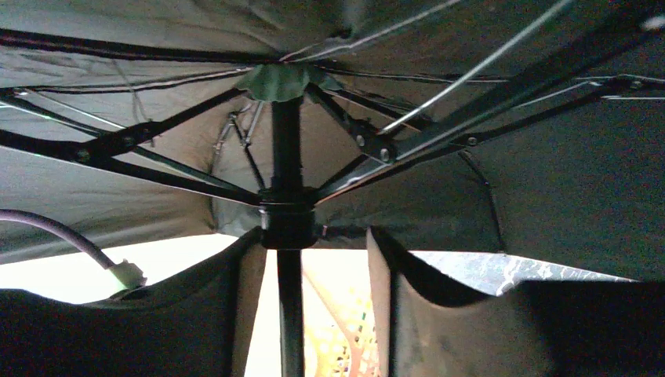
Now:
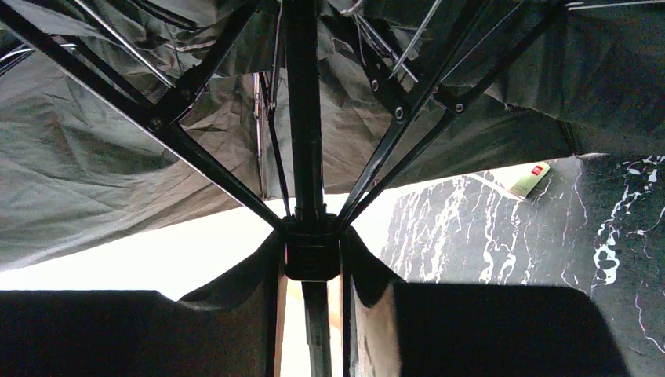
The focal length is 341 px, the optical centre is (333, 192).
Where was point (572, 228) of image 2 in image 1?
hidden
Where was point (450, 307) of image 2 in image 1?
on the gripper
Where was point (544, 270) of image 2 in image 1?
hidden
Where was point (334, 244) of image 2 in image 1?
moved
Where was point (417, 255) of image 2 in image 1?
hidden
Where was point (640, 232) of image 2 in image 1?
out of view
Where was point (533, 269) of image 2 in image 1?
hidden
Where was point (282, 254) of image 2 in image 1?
on the gripper
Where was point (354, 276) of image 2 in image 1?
on the gripper
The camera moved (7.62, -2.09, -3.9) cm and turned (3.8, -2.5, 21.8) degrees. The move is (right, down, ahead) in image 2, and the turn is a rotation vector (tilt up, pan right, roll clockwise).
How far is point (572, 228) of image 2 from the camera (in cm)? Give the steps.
In image 1: hidden, so can't triangulate
Estimated depth ≈ 40.1 cm
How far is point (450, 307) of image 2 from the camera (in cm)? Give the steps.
In image 1: it moves with the camera, so can't triangulate
Estimated depth ≈ 3.2 cm
